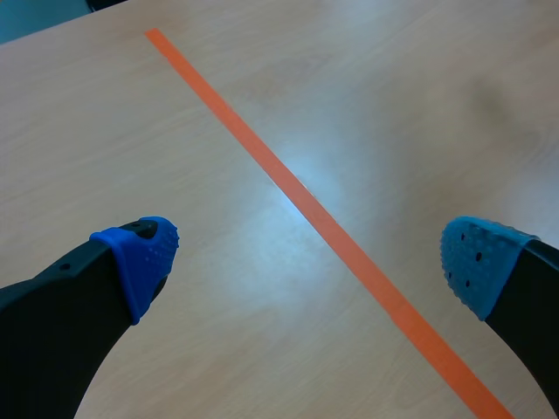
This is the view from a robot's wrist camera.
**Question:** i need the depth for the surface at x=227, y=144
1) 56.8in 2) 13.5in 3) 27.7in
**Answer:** 2

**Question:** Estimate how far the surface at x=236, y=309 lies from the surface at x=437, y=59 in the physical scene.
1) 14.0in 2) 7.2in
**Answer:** 1

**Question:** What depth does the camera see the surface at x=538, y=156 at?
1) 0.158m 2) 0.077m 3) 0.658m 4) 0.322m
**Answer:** 4

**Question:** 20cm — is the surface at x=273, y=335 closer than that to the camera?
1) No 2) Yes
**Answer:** 1

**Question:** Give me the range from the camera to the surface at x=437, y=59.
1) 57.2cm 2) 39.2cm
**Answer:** 2

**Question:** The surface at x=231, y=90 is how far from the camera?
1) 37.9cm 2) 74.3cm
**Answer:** 1

